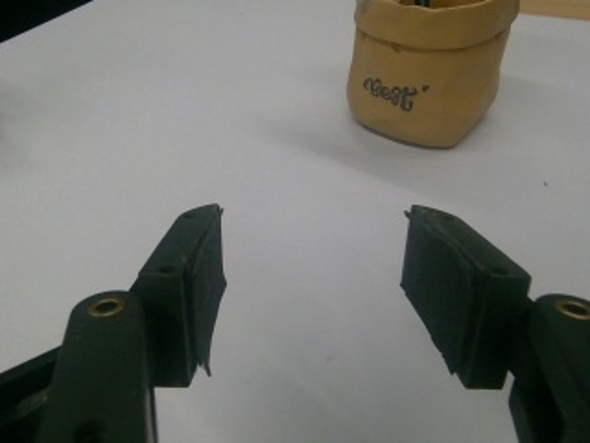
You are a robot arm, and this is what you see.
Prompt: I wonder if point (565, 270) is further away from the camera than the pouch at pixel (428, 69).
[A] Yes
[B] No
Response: B

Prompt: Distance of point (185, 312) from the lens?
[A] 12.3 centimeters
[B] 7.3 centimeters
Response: B

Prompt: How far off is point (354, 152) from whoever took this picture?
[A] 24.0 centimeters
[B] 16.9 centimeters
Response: A

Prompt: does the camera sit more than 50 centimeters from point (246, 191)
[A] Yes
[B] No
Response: B

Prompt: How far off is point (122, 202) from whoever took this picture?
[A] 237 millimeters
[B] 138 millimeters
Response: A

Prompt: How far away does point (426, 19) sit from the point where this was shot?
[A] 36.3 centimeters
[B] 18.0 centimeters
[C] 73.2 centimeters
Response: B

